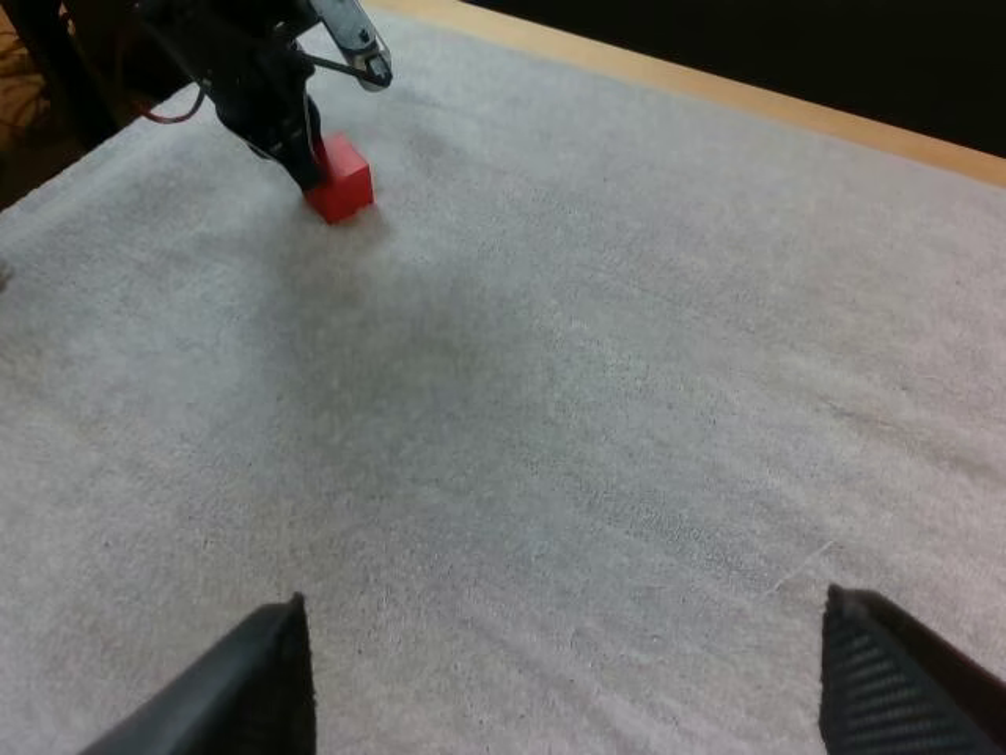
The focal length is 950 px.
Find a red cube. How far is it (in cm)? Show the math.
Pixel: (341, 176)
Opposite edges: (309, 206), (363, 157)
Size in the image = sqrt((363 - 309)^2 + (206 - 157)^2) = 73 px
Actual size: about 5.2 cm
Distance = focal length * actual size / size in the image = 950 * 5.2 / 73 = 67.7 cm
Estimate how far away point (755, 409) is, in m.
0.54
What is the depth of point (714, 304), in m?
0.60
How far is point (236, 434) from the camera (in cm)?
57.6
